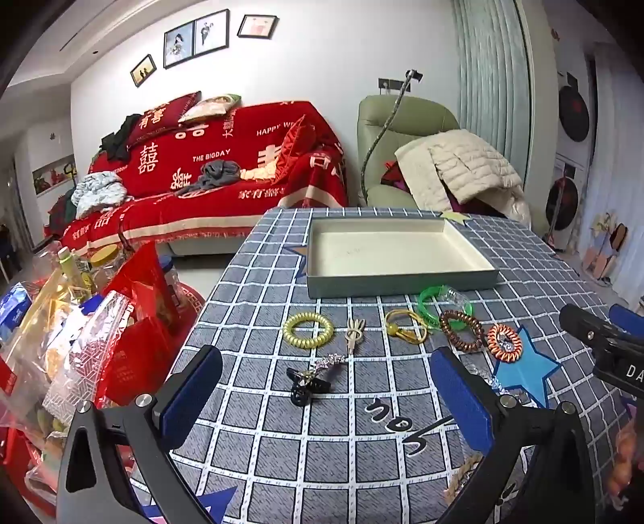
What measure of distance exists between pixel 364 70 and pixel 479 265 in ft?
6.137

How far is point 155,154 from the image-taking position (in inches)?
58.89

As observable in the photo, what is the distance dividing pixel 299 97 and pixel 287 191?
43.86 inches

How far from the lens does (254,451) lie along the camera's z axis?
16.1 cm

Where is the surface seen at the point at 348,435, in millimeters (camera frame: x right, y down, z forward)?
(20, 133, 175)

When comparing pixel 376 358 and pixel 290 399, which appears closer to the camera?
pixel 290 399

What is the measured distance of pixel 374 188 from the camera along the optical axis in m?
0.990

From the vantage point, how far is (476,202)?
0.776 m

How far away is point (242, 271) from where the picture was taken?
38.3 centimetres

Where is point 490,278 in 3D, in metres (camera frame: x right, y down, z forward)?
(0.253, 0.004, 0.318)

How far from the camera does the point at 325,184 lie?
1.043 metres

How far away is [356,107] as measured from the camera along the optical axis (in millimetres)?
1567

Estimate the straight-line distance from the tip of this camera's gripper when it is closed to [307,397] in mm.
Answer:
103

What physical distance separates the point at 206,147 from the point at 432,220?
1.699m

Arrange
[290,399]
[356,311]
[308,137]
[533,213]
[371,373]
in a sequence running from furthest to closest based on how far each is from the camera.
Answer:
1. [308,137]
2. [533,213]
3. [356,311]
4. [371,373]
5. [290,399]

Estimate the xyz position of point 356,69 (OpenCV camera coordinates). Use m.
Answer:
(0.241, -1.580, 1.409)

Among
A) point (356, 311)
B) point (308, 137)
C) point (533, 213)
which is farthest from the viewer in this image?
point (308, 137)

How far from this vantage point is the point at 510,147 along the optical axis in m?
1.018

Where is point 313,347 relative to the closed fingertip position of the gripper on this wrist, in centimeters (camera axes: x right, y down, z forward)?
(-1.2, 4.1, 12.8)

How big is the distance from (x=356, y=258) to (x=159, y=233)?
128.8cm

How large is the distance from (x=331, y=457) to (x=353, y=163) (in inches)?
75.38

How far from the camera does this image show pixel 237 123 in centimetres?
145.5

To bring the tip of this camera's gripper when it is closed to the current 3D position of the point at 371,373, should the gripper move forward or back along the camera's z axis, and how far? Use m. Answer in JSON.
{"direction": "forward", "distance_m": 0.098}

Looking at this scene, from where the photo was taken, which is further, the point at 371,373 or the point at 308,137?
the point at 308,137

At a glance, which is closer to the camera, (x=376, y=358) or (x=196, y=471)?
(x=196, y=471)

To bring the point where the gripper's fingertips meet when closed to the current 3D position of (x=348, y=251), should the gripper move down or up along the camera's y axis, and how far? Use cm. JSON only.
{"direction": "up", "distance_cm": 7.7}
